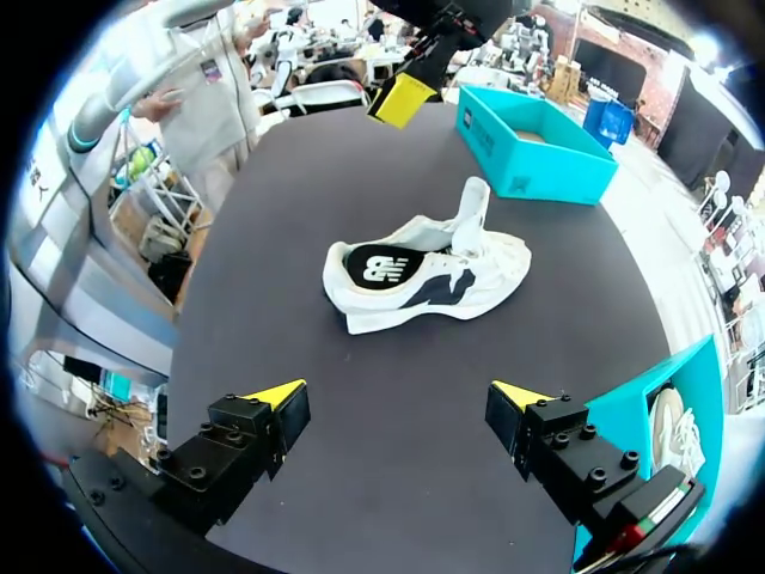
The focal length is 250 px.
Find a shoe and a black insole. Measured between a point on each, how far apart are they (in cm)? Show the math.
Shoe: at (450, 268), depth ≈ 27.8 cm
Black insole: at (378, 268), depth ≈ 29.0 cm
Difference across the image ≈ 8.1 cm
Depth difference = 29.0 - 27.8 = 1.2 cm
Straight-line distance = √(difference across the image² + depth difference²) = √(8.1² + 1.2²) = 8.2 cm
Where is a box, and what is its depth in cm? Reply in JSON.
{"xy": [569, 168], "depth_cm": 37.5}
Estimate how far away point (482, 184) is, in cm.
22.4
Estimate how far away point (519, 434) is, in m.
0.074
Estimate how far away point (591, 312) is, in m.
0.335
